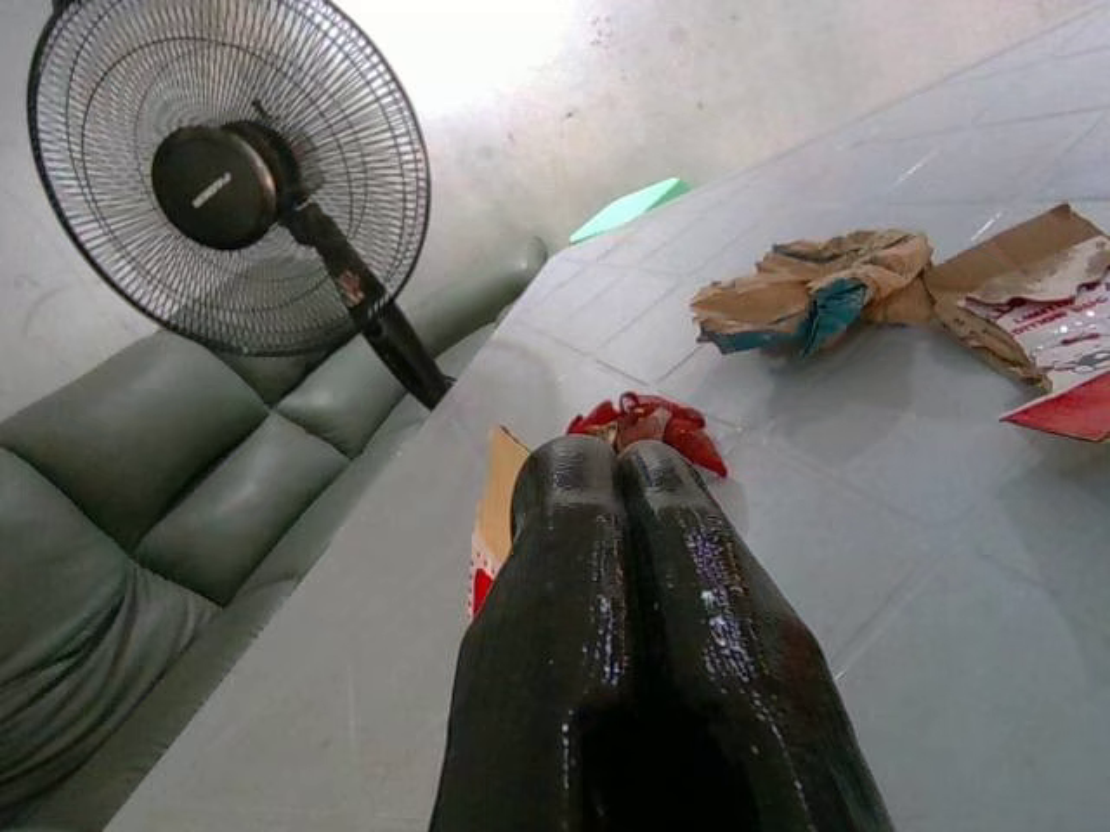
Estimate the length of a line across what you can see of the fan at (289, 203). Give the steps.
Actual size ≈ 40.7 cm
Edge pixels: (52, 203), (429, 203)
Size in pixels = 429 - 52 = 377 px
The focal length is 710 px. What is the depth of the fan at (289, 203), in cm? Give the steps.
Distance = focal length * actual size / size in pixels = 710 * 40.7 / 377 = 76.6 cm
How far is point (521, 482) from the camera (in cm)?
9.3
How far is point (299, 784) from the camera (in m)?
0.291
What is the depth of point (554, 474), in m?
0.086
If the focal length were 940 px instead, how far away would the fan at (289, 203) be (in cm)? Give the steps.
Distance = focal length * actual size / size in pixels = 940 * 40.7 / 377 = 101.5 cm
